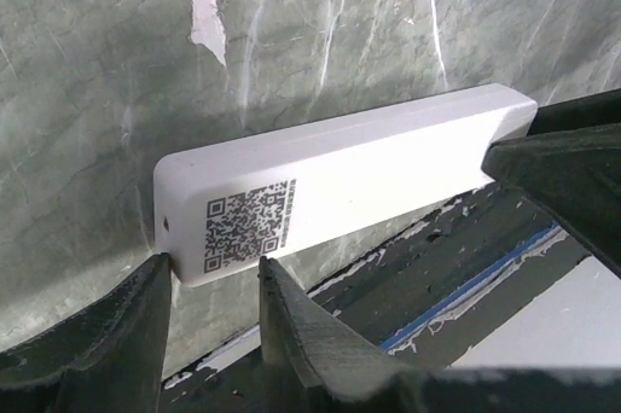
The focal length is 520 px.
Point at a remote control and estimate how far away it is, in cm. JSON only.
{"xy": [353, 170], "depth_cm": 15.9}
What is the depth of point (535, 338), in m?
0.348
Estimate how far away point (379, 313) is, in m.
0.244
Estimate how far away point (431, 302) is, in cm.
26.4
